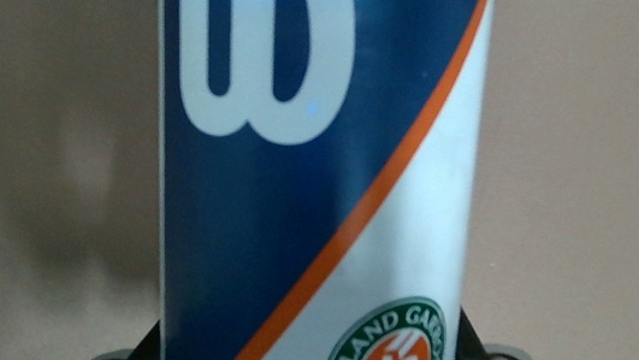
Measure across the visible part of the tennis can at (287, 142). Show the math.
Actual size ≈ 6.5 cm
Opposite edges: (160, 142), (475, 142)
Size in the image = 475 - 160 = 315 px
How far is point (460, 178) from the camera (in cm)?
9.4
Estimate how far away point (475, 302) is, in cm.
20.3
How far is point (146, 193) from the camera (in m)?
0.173
